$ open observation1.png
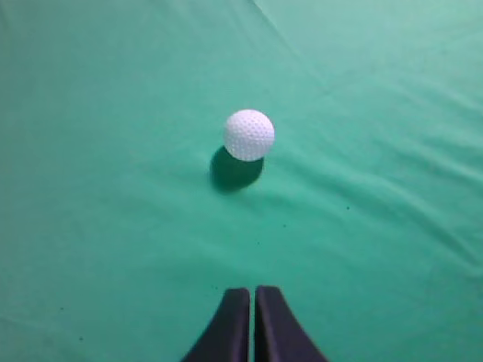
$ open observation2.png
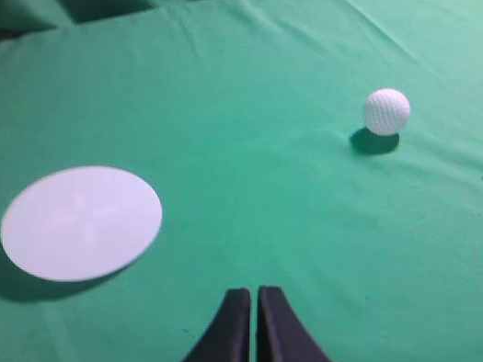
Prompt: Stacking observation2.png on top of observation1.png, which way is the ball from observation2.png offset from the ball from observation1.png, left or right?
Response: right

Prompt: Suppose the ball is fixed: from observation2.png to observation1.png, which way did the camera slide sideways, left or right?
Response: right

